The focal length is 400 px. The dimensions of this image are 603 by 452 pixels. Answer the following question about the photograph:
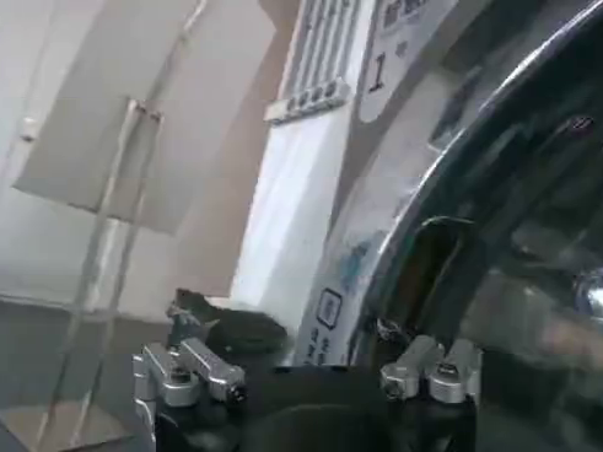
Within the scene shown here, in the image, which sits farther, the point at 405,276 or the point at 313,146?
the point at 313,146

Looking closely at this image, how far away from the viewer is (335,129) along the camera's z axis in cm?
164.5

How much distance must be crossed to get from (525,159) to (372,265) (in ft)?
0.297

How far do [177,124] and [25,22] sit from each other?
2.147m

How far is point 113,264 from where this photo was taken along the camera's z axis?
2849mm

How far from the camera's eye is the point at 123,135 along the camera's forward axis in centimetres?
125.7

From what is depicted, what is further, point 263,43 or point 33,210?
point 33,210

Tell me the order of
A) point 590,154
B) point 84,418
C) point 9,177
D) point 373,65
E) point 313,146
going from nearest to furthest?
1. point 590,154
2. point 373,65
3. point 84,418
4. point 313,146
5. point 9,177

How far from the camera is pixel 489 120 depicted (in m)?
0.187

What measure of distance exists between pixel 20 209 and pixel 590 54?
3.211 meters

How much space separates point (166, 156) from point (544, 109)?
140.0 centimetres

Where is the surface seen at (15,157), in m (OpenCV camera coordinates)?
(-1.953, -0.464, 2.618)

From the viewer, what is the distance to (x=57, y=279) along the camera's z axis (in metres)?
2.769

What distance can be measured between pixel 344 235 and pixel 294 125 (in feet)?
5.683

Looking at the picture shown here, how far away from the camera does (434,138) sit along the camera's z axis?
0.203 meters

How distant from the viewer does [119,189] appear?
1334 mm

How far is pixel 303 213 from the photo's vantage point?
1.706 metres

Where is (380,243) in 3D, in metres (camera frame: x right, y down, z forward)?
(0.042, 0.010, 0.218)

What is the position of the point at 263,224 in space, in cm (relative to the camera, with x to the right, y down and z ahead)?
(-18.7, -0.8, 194.5)

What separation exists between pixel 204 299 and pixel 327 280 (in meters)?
1.547

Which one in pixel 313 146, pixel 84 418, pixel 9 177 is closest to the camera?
pixel 84 418

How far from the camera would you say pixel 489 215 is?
21.2cm

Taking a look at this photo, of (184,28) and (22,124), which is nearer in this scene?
(184,28)
